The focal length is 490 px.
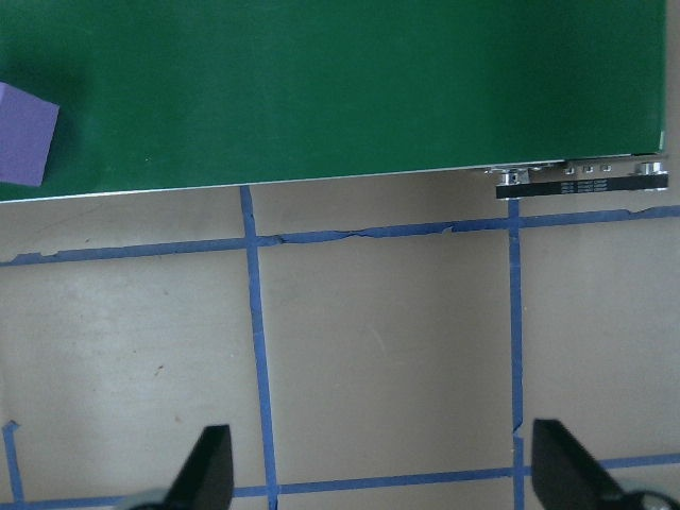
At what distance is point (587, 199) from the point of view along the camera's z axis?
44.4 cm

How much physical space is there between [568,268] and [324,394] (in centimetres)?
25.6

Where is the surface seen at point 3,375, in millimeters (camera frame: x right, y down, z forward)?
(-321, 114, 460)

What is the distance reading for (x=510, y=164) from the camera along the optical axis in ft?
1.201

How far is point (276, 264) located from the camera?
1.475ft

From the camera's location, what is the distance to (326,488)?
47.7 centimetres

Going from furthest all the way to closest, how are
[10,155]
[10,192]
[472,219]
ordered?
[472,219], [10,192], [10,155]

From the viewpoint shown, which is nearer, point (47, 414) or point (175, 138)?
point (175, 138)

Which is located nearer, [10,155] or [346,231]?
[10,155]

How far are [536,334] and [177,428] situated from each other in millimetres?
350

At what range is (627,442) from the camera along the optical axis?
473 mm

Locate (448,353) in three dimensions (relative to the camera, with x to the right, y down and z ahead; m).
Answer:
(0.098, 0.093, 0.461)

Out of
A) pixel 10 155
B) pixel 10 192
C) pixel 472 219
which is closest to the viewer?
pixel 10 155

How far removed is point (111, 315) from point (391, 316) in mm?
260

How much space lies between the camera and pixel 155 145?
36.4 centimetres

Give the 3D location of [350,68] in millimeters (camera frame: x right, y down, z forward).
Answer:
(4, -136, 359)

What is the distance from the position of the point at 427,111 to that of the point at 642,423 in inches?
14.44

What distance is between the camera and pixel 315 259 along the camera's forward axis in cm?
44.9

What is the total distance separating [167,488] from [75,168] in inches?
12.31

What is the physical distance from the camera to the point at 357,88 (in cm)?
36.1

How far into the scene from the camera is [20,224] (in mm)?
443

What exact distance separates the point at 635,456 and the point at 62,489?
559 mm

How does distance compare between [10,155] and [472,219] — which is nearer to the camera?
[10,155]
